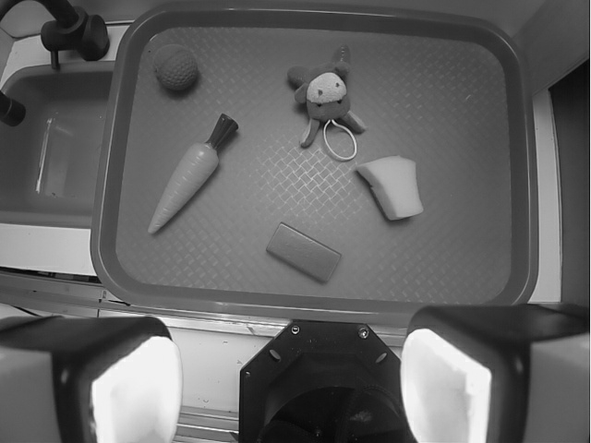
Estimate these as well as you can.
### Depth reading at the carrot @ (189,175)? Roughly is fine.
I'd estimate 269 millimetres.

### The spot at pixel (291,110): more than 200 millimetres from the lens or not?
Yes

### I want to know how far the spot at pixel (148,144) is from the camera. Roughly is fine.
Close to 297 millimetres.

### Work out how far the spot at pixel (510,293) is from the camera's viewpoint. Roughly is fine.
I'd say 264 millimetres.

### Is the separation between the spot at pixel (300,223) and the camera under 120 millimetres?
No

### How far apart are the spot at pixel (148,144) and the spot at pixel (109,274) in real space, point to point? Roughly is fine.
approx 130 millimetres

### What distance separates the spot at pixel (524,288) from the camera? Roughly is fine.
I'd estimate 257 millimetres.

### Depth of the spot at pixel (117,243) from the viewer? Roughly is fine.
Approximately 289 millimetres.

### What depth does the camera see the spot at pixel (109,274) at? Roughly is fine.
About 275 millimetres.

